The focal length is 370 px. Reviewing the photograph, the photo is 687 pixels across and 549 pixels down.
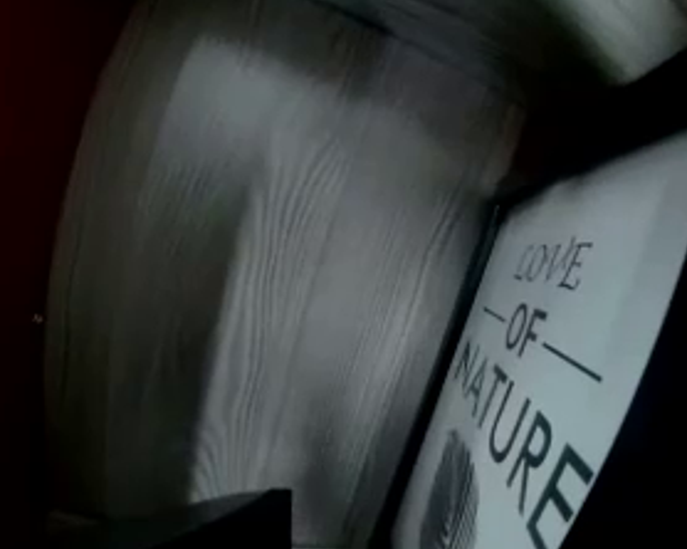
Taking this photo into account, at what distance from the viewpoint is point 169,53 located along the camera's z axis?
155mm

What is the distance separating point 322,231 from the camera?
0.178m

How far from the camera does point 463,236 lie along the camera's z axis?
18.6cm

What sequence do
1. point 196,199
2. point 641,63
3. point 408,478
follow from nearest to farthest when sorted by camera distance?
point 641,63 → point 196,199 → point 408,478

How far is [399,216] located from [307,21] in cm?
10.1

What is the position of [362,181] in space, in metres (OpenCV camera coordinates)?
(0.008, -0.044, 0.176)

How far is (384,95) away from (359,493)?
0.222 metres

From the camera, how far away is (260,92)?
0.538 ft

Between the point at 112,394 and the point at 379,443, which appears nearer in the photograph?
the point at 112,394

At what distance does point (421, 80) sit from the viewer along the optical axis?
0.555ft

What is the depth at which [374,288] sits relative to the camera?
0.609ft

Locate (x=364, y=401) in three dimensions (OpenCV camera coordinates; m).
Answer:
(0.010, 0.069, 0.196)

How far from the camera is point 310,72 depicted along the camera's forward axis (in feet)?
0.538

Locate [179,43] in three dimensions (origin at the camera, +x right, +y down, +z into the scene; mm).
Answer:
(-77, -102, 155)

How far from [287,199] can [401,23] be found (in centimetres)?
9.5

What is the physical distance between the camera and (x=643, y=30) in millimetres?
84

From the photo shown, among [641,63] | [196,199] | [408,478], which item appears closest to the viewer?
[641,63]

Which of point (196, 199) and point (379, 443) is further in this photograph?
point (379, 443)

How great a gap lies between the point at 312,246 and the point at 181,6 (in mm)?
127

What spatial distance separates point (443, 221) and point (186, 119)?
0.424 ft

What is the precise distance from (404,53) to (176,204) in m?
0.125

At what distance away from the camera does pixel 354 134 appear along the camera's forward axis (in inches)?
6.76

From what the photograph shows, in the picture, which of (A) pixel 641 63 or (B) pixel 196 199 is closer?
(A) pixel 641 63
